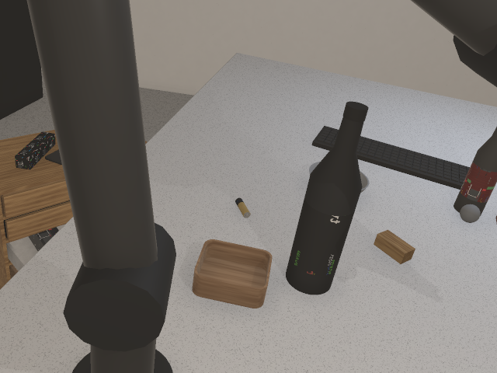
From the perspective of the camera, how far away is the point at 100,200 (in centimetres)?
36.9

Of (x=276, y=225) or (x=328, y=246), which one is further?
(x=276, y=225)

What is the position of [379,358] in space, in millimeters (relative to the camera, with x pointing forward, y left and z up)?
(652, -180, -237)

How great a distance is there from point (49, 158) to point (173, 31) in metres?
2.00

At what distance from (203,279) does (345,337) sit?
8.64 inches

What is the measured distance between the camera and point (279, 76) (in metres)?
1.73

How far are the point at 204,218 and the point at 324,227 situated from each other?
275mm

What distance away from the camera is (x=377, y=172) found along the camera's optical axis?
1159mm

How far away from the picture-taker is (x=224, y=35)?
3.28 metres

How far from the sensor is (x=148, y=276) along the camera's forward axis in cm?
41.3

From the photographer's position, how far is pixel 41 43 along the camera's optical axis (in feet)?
1.04

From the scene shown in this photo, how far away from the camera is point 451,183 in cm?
114.7

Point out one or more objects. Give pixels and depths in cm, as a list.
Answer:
- keyboard [400,159]: 120.8 cm
- ball [470,213]: 99.3 cm

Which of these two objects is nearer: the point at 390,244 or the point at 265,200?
the point at 390,244

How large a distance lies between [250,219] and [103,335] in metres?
0.50

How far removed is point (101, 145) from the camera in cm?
34.6

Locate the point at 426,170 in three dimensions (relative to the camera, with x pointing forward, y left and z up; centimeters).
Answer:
(117.5, -44.2, 3.9)

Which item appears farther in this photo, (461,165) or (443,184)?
(461,165)
